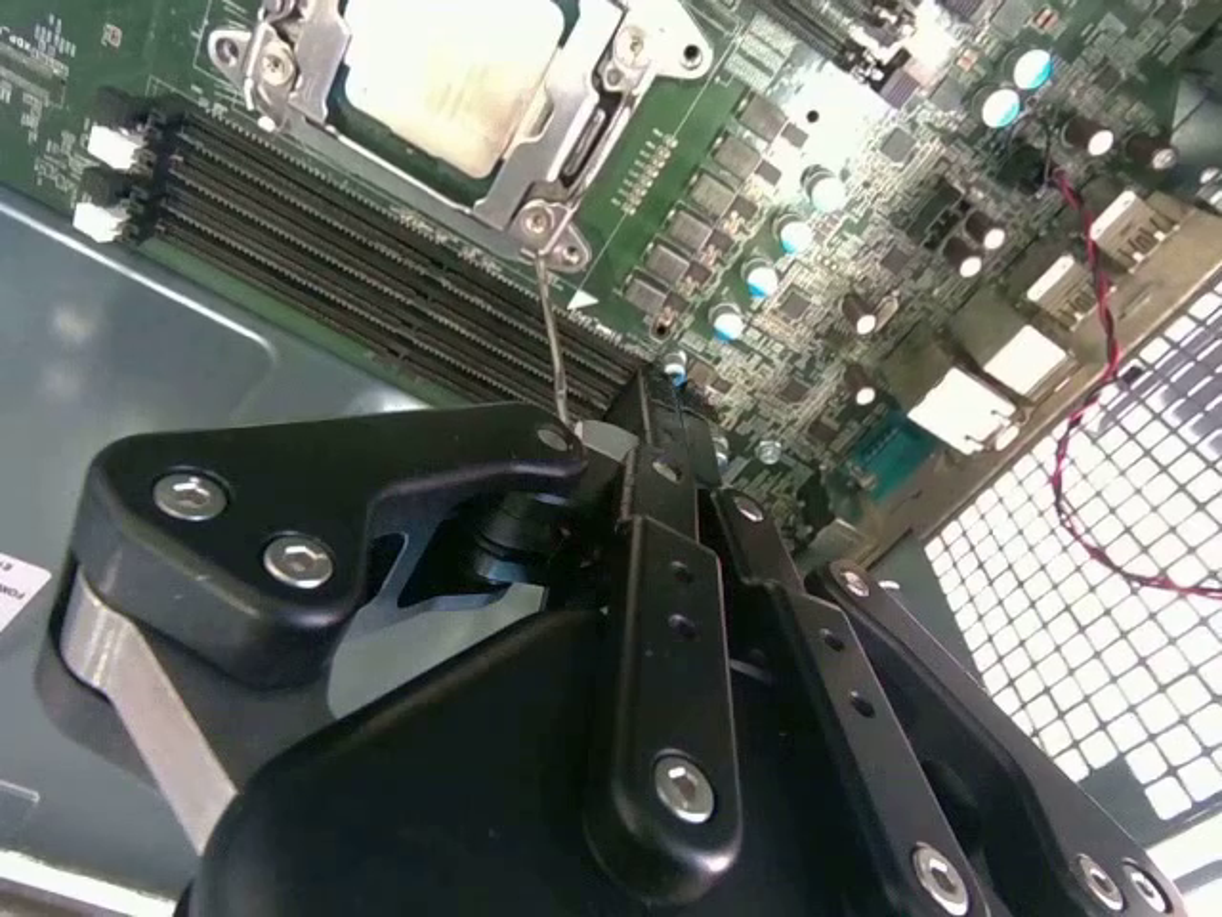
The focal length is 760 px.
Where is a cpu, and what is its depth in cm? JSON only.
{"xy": [449, 69], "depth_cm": 17.1}
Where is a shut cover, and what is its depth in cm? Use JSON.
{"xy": [575, 119], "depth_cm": 17.7}
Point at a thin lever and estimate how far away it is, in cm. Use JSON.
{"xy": [554, 337], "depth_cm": 21.0}
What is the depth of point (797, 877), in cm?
6.7
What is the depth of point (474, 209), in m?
0.190
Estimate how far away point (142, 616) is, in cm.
6.7
